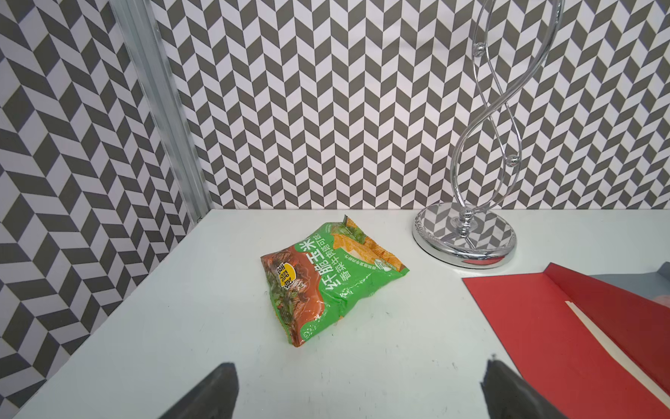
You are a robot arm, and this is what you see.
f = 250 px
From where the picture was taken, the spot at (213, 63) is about 41.3 cm away.
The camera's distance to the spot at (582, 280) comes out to 26.3 cm.
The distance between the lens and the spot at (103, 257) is 32.3 cm.
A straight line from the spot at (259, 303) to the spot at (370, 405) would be 16.1 cm long.
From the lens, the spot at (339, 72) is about 40.6 cm away.
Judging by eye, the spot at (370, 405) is 19.9 cm from the camera.
